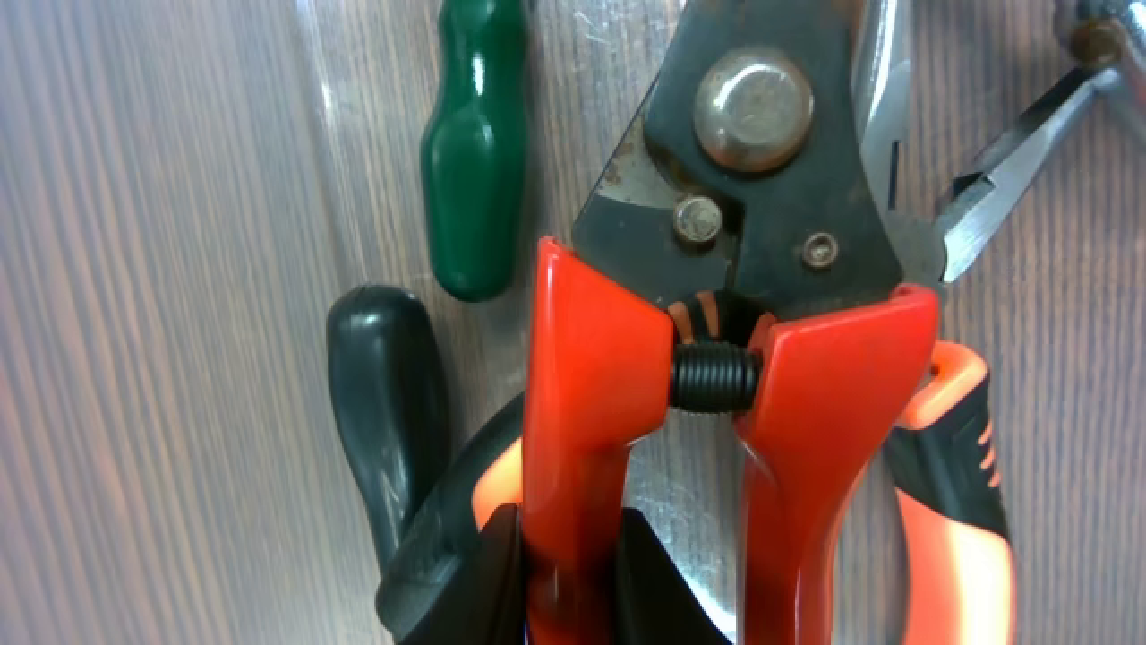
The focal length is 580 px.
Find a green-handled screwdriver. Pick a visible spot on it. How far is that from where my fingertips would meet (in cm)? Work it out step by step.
Where the fingertips would meet: at (566, 534), depth ~ 9.5 cm
Green-handled screwdriver: at (475, 140), depth ~ 10.1 cm
Ahead = object depth - fingertip depth = 10.1 - 9.5 = 0.6 cm
Right of the fingertips ~ -1.6 cm
Down from the fingertips ~ -6.6 cm
Distance = sqrt(ahead**2 + right**2 + down**2) = sqrt(0.6**2 + (-1.6)**2 + (-6.6)**2) = 6.8 cm
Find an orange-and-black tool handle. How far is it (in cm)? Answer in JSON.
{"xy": [940, 450], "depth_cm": 9.5}
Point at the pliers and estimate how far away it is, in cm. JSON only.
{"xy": [738, 298], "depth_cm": 7.5}
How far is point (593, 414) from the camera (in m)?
0.074
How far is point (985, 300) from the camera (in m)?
0.110
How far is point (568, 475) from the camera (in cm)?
7.5
